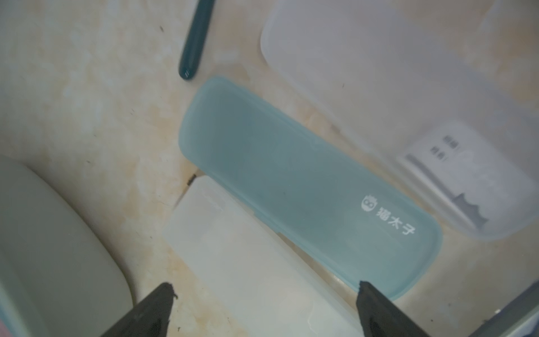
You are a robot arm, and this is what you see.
Please say whether the paper label lies to the right of the robot's hand.
A: Yes
B: No
A
how much further forward from the fingertips to the paper label
A: 61 millimetres
B: 240 millimetres
C: 97 millimetres
D: 152 millimetres
A
